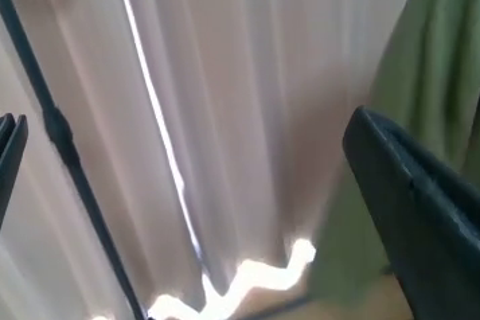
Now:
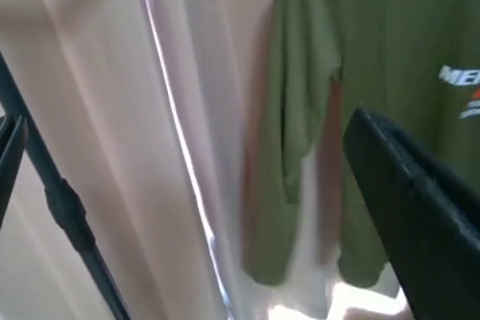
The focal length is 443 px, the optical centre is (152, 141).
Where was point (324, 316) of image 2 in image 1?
[284, 265]
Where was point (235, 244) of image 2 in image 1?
[202, 192]
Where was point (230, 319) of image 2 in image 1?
[204, 271]
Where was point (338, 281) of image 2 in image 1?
[298, 237]
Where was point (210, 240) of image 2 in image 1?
[180, 187]
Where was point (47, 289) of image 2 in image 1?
[44, 229]
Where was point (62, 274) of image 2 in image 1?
[56, 215]
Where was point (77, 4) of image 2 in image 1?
out of view
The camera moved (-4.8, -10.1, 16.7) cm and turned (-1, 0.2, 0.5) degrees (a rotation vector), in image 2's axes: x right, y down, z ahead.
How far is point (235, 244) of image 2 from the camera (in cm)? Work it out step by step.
Same point in image 1: (202, 192)
Lens distortion: small
Corrected for the turn = (202, 192) rotated by (1, -0.2, -0.5) degrees = (201, 184)
Parallax in y = 184 - 244 = -60 px
Pixels from centre = 184 - 141 = 43 px
Depth = (focal length * move down - pixels from centre * move ahead) / parallax = (443 * (-10.1) - 43 * 16.7) / (-60) = (-4474.3 - 718.1) / (-60) = -5192.4 / (-60) = 86.5 cm
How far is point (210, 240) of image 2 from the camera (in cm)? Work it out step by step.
Same point in image 1: (180, 187)
Lens distortion: small
Corrected for the turn = (180, 187) rotated by (1, -0.2, -0.5) degrees = (179, 179)
Parallax in y = 179 - 240 = -61 px
Pixels from centre = 179 - 141 = 38 px
Depth = (focal length * move down - pixels from centre * move ahead) / parallax = (443 * (-10.1) - 38 * 16.7) / (-61) = (-4474.3 - 634.6) / (-61) = -5108.9 / (-61) = 83.8 cm
